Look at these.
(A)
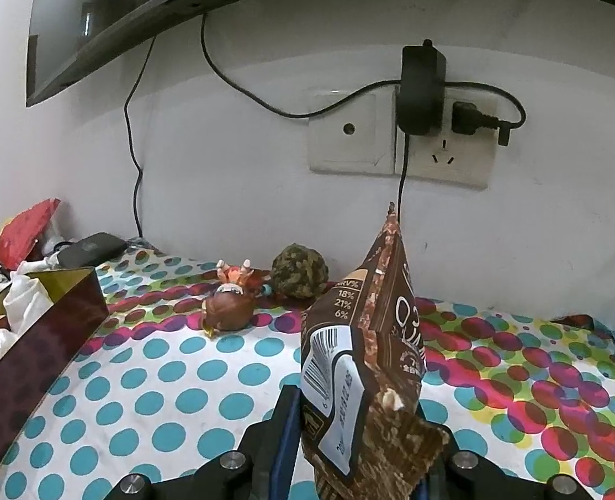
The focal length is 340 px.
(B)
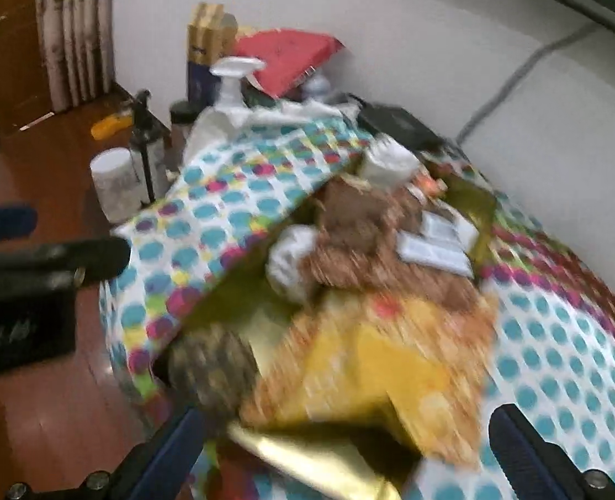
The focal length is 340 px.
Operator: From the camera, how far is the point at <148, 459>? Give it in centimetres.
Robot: about 6.8 cm
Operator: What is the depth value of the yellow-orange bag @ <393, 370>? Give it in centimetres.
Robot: about 16.2 cm
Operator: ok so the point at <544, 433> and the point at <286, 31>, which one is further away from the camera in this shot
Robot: the point at <286, 31>
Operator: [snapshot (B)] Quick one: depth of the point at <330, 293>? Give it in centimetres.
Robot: about 23.6 cm
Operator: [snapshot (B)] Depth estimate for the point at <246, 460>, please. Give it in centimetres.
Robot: about 17.9 cm
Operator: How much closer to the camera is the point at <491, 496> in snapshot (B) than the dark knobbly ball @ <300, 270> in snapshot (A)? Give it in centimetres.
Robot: 14.0 cm
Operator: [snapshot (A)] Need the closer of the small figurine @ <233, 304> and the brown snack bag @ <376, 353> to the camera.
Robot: the brown snack bag
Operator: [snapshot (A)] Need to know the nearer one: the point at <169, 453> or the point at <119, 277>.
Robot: the point at <169, 453>
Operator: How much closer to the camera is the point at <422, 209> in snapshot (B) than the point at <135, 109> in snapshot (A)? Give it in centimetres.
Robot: 19.9 cm
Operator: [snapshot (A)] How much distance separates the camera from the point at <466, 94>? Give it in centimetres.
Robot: about 24.3 cm
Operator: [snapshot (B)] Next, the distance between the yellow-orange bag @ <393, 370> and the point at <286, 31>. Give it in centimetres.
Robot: about 66.9 cm
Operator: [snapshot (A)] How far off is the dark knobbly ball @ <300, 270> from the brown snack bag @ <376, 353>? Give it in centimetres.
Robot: about 22.3 cm
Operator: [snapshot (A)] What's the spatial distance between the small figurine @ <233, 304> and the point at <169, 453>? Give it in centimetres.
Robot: about 13.4 cm
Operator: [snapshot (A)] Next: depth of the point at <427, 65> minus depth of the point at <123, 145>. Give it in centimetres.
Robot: about -24.4 cm
